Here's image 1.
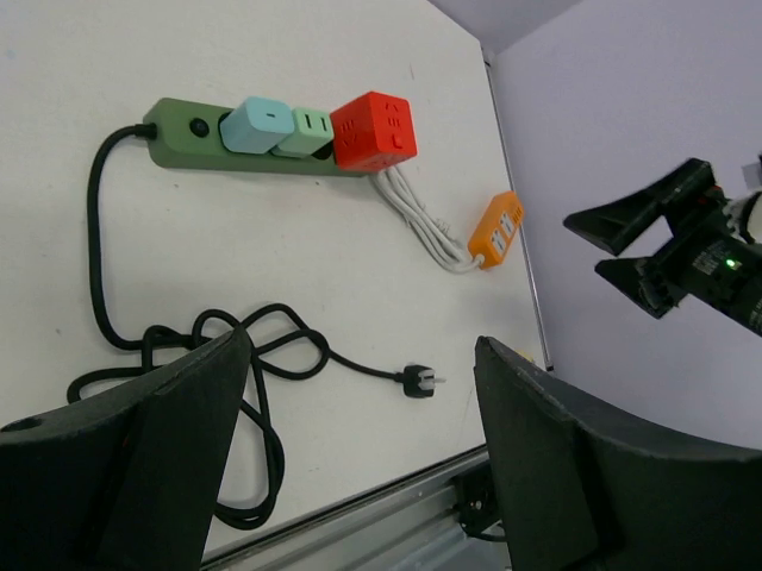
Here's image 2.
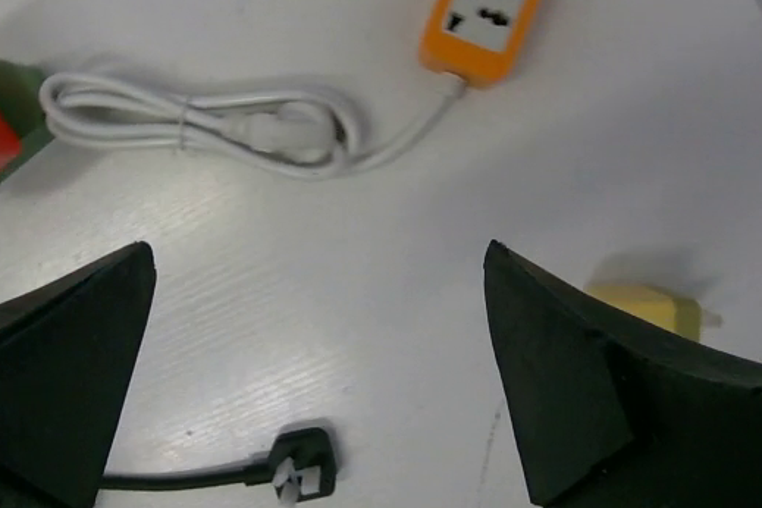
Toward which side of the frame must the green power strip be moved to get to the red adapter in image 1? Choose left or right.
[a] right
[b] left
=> a
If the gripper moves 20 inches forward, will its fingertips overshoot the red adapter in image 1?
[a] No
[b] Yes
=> b
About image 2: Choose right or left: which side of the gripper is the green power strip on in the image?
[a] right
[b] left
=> b
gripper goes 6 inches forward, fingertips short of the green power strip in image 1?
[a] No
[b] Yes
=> b
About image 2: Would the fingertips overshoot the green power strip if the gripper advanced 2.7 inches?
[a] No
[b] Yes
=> a
